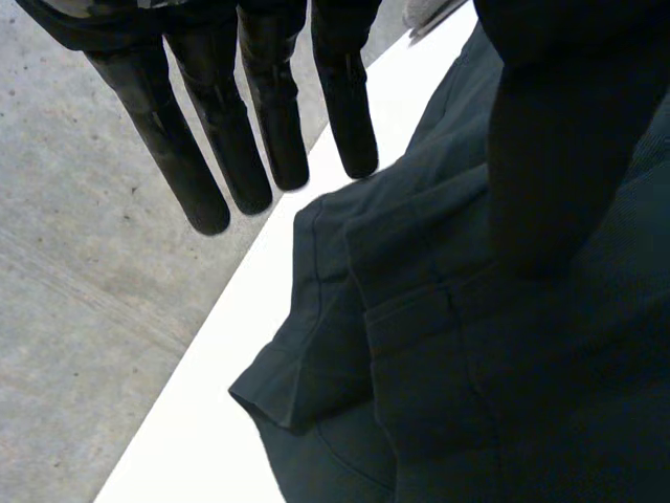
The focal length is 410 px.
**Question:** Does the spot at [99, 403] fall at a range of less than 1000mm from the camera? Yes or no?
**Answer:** yes

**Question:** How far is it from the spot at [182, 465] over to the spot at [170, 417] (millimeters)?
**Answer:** Roughly 107mm.

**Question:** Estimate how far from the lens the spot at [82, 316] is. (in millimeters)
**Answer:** It's roughly 453mm from the lens.

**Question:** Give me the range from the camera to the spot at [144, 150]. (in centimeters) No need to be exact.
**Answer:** 55cm.

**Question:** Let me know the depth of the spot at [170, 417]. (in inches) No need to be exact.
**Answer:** Its depth is about 15in.

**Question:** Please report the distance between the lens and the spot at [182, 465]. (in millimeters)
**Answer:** Around 295mm.

